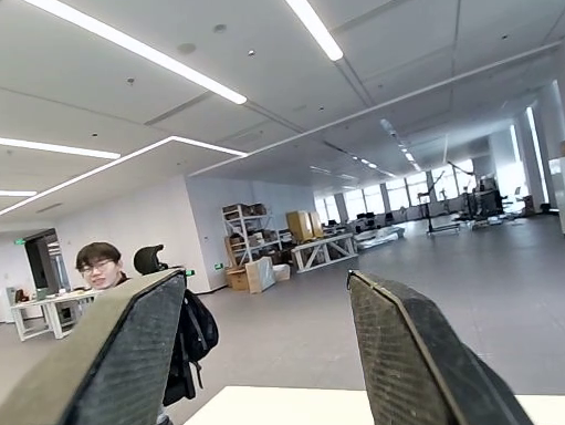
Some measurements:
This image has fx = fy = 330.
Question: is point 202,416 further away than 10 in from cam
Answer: yes

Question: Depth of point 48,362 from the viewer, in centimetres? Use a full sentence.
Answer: In this image, the depth of point 48,362 is roughly 6.0 cm.

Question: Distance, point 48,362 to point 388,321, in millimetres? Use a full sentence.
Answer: A straight line from point 48,362 to point 388,321 would be 69 mm long.

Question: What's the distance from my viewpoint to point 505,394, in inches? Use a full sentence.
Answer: From the lens, point 505,394 is about 2.4 in away.

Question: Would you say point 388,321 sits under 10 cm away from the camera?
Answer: yes

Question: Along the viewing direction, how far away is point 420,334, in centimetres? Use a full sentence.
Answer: The range from the camera to point 420,334 is 6.3 cm.

